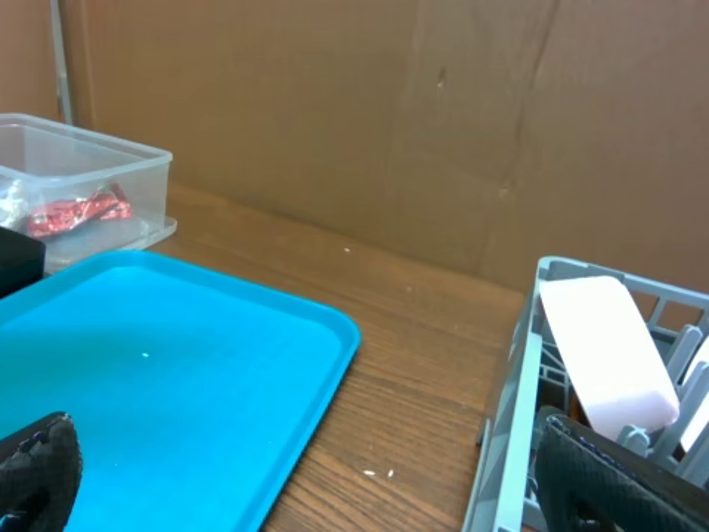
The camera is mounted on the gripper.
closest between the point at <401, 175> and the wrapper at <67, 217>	The wrapper at <67, 217>
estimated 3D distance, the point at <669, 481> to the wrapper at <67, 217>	510 millimetres
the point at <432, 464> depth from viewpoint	339 millimetres
